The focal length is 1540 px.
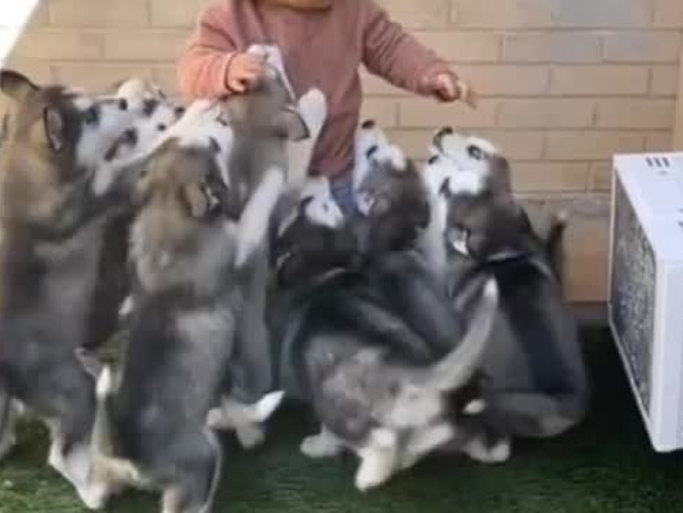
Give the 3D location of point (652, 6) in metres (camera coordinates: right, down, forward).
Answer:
(0.43, -0.34, 2.12)

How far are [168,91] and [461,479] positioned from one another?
30.7 inches

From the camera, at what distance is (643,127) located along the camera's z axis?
85.8 inches

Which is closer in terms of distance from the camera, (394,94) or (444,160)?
(444,160)

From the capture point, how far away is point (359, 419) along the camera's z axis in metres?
1.47

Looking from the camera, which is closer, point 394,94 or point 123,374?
point 123,374

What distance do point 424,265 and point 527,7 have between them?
0.66 metres

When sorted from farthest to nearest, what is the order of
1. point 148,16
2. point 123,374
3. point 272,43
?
1. point 148,16
2. point 272,43
3. point 123,374

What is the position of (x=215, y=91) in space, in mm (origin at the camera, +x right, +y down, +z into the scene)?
(-131, -171, 1598)

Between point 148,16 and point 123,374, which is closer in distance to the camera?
point 123,374

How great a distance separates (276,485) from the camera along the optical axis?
1524 mm

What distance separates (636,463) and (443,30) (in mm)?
776

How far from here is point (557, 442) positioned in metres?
1.60

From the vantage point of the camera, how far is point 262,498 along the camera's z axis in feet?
4.92

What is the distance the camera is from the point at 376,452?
58.2 inches

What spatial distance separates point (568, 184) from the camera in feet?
7.20

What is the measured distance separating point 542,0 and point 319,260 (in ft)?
2.32

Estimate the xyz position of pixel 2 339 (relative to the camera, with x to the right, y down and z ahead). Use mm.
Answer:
(-328, 80, 1477)

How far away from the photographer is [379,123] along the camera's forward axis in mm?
2139

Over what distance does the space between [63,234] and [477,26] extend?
2.76 feet

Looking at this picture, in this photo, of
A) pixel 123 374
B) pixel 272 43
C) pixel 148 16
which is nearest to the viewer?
pixel 123 374

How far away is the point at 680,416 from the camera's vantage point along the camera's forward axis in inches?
57.1

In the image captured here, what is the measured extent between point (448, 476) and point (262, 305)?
0.25 meters
